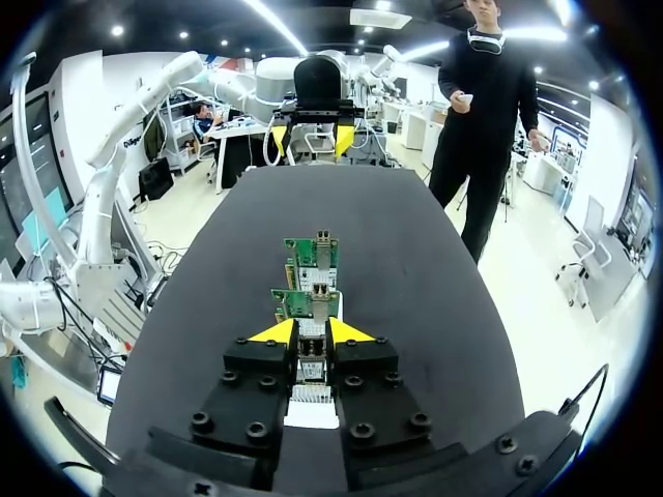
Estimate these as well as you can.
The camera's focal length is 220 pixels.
<question>Give me the range from the camera to pixel (217, 200).
A) 4.40 meters
B) 2.33 meters
C) 1.23 meters
D) 0.65 meters</question>
<answer>B) 2.33 meters</answer>
<question>By how much does the camera's distance to pixel (412, 126) exceed its distance to the boards at (299, 302)?
A) 1.99 meters
B) 1.28 meters
C) 3.09 meters
D) 0.83 meters</question>
<answer>C) 3.09 meters</answer>
<question>Depth estimate for pixel (145, 249), please.
A) 2.26 meters
B) 1.25 meters</question>
<answer>B) 1.25 meters</answer>
<question>Along the viewing direction, how far away is pixel (409, 69)?
A) 2.16 meters
B) 0.56 meters
C) 1.10 meters
D) 4.24 meters</question>
<answer>D) 4.24 meters</answer>
<question>Give me the depth of pixel (178, 114).
A) 0.62 meters
B) 0.29 meters
C) 1.35 meters
D) 2.91 meters</question>
<answer>D) 2.91 meters</answer>
<question>How far from the camera would you say pixel (272, 284) is?
A) 0.39 meters
B) 0.20 meters</question>
<answer>A) 0.39 meters</answer>
<question>From the boards at (299, 302), how far is pixel (272, 284)?
A) 0.39 meters
B) 0.21 meters
C) 0.11 meters</question>
<answer>B) 0.21 meters</answer>
